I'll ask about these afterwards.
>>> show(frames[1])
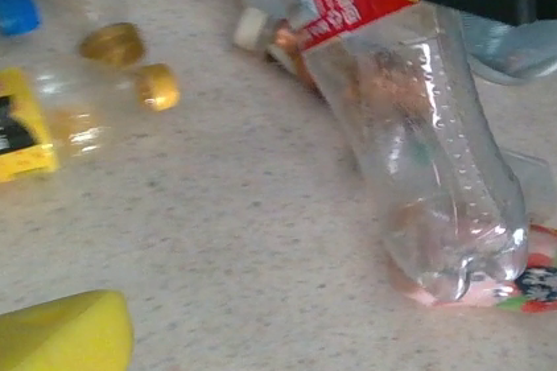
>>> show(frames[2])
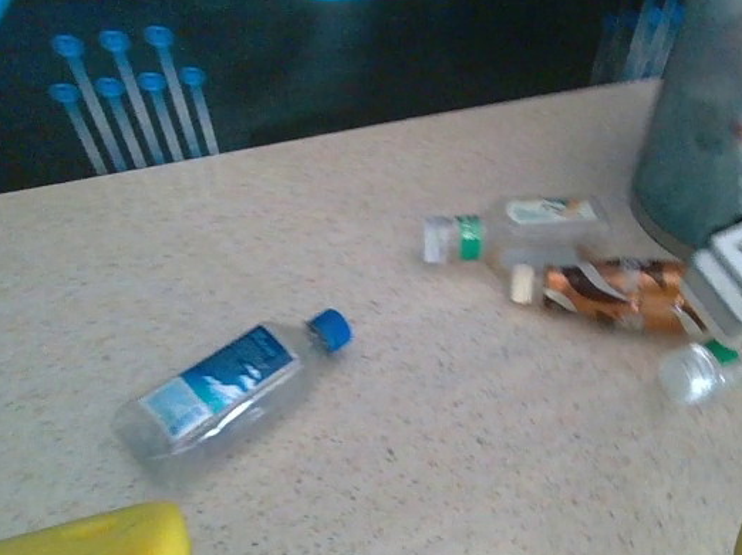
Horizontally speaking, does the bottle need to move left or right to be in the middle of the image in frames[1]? left
